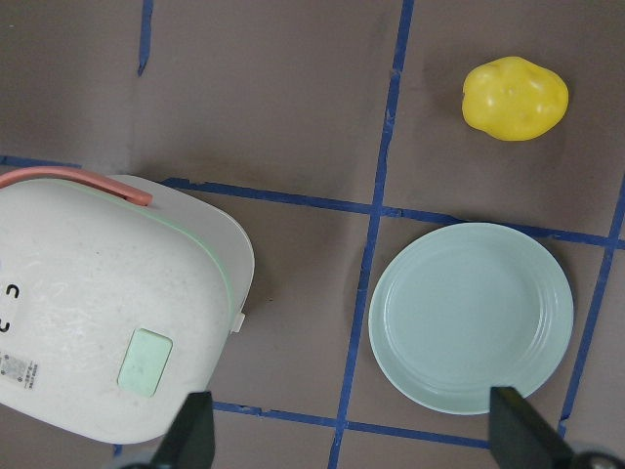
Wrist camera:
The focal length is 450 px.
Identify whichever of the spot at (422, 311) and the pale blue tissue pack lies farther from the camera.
This image doesn't seem to have a pale blue tissue pack in it.
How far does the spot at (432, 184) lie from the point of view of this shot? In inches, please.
Roughly 17.5 inches from the viewpoint.
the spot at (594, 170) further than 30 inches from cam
no
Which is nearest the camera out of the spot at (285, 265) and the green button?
Going with the green button.
